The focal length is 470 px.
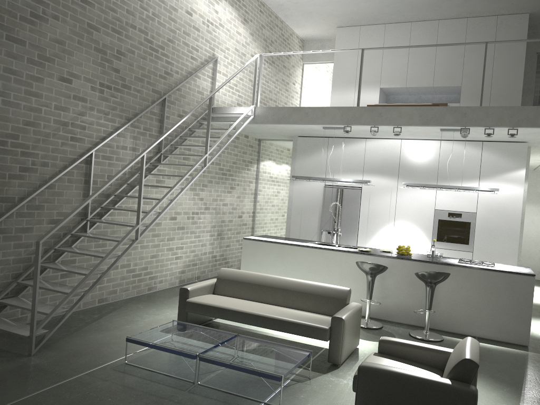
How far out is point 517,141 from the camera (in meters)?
7.98

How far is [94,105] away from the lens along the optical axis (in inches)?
245

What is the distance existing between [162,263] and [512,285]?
530cm

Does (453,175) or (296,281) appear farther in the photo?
(453,175)

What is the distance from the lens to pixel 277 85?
449 inches

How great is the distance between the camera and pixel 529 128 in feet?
22.2

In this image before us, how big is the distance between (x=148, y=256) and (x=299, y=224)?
336cm

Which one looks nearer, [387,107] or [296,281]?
[296,281]

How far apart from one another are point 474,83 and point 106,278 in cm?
855

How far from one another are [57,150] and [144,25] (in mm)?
2453

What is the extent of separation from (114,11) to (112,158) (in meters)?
2.01

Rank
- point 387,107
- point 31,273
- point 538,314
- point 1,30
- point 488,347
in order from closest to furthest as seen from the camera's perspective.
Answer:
point 1,30, point 31,273, point 488,347, point 387,107, point 538,314

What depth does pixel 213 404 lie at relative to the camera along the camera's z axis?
12.7 feet

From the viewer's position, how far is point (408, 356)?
4136 mm

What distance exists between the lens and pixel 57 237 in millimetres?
5842

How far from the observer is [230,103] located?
9.45m

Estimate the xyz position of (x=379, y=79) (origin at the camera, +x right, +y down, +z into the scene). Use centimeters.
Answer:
(261, -293, 1112)

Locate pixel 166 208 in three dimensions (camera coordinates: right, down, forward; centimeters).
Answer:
(-139, 7, 633)

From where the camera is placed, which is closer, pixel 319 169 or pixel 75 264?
pixel 75 264

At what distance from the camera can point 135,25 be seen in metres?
6.79

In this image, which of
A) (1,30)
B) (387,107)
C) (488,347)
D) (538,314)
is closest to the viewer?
(1,30)

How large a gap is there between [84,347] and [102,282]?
180 cm

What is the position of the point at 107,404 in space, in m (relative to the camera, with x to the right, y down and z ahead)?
(-1.29, 1.60, 3.70)
